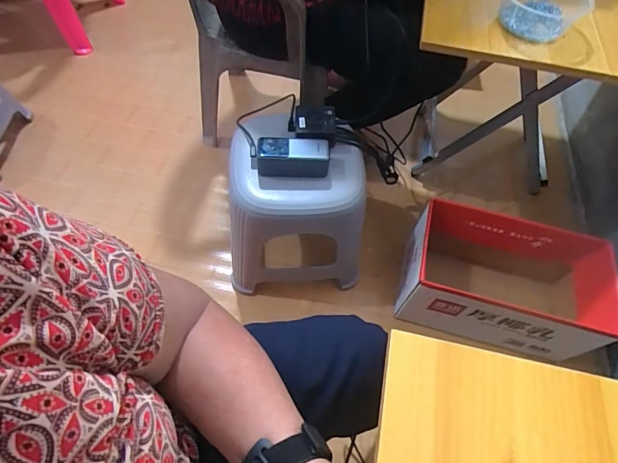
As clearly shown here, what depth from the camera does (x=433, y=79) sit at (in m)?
0.810

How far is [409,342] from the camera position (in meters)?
0.370

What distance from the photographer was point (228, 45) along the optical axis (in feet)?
2.775

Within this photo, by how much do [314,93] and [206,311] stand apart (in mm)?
739

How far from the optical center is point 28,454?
0.536ft

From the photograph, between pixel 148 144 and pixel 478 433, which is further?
pixel 148 144

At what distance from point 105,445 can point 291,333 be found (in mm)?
281

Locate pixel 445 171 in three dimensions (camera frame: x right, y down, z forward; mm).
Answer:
(394, -174, 1136)

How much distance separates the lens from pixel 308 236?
0.723m

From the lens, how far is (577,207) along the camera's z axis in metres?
1.054

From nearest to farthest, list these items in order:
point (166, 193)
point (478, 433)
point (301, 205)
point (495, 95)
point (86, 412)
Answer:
point (86, 412)
point (478, 433)
point (301, 205)
point (166, 193)
point (495, 95)

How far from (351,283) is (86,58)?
1060 millimetres

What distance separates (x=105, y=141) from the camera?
1.041 meters

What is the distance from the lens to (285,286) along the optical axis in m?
0.864

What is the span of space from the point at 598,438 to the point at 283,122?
0.650 metres

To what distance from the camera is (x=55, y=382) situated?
0.172 metres

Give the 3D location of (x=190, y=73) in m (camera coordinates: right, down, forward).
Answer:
(-0.357, -0.476, 1.183)

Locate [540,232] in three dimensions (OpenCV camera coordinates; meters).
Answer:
(0.484, 0.002, 0.820)

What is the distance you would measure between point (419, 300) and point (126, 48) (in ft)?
3.905

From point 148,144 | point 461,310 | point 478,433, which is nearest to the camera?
point 478,433

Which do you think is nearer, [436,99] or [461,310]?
[461,310]

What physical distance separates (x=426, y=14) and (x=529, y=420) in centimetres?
70.5

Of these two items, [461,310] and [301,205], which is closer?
[301,205]
